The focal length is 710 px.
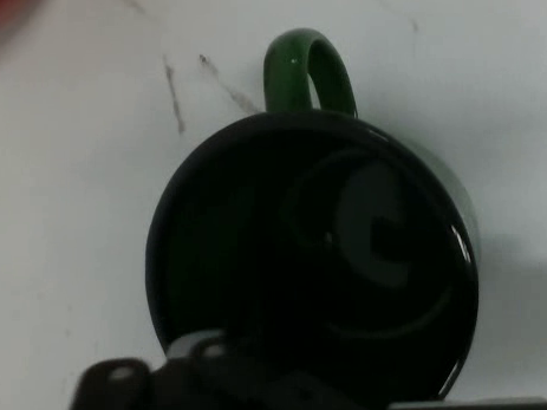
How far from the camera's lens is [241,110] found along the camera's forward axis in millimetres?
288

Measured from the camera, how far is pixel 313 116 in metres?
0.192

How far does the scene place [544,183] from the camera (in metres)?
0.251

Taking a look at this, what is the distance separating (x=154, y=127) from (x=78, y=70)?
0.143ft

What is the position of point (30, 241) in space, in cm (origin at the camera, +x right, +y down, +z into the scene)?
(-11.0, 1.7, 33.0)

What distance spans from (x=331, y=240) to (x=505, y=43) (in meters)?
0.094

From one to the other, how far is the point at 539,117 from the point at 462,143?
27mm

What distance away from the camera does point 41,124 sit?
0.322 meters

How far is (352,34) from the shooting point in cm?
27.0

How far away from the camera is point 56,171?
0.322 meters

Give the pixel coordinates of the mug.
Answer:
[258, 240]

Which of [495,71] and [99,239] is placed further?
[99,239]

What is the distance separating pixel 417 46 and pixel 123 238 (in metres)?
0.147

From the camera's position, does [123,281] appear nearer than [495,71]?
No

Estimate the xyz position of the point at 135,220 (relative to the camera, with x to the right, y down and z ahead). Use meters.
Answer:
(-0.059, 0.007, 0.310)

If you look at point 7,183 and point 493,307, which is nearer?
point 493,307

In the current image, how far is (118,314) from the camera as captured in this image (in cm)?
31.7

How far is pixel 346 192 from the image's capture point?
0.260 m
